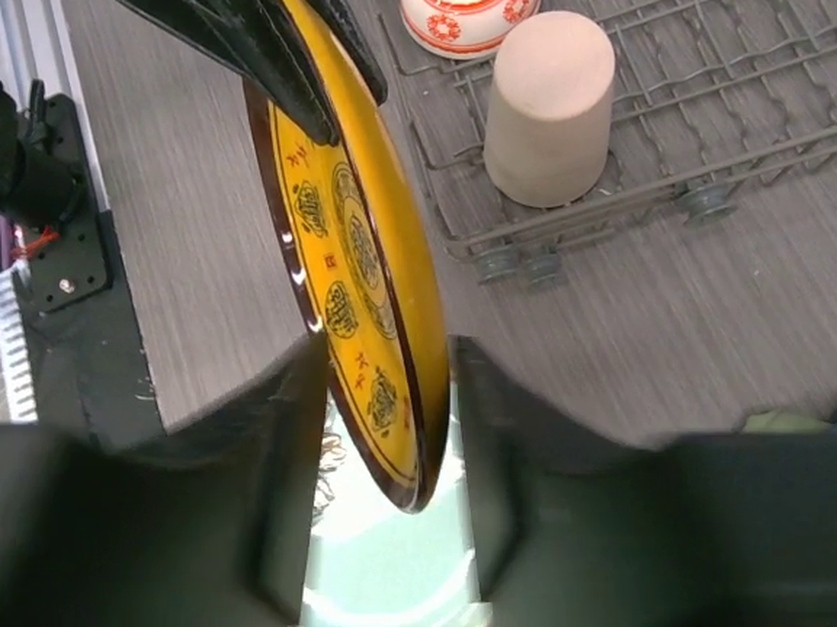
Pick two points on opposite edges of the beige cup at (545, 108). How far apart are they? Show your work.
True span ~ 6.6 cm
Opposite edges: (488, 104), (610, 114)
Span in the image = sqrt((610 - 488)**2 + (114 - 104)**2) = 122 px
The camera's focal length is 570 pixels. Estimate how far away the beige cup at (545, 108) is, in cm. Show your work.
Depth = focal length * true span / span in the image = 570 * 6.6 / 122 = 30.8 cm
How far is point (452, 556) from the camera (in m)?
0.351
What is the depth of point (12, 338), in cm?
47.8
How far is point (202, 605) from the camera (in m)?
0.062
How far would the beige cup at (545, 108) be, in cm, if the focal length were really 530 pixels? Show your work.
Depth = focal length * true span / span in the image = 530 * 6.6 / 122 = 28.7 cm
